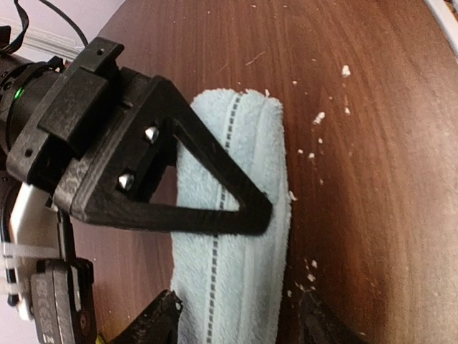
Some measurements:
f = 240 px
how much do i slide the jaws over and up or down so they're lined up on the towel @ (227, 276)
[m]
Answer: Left by 0.004 m; up by 0.008 m
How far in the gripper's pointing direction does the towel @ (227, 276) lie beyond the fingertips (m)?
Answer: 0.009 m
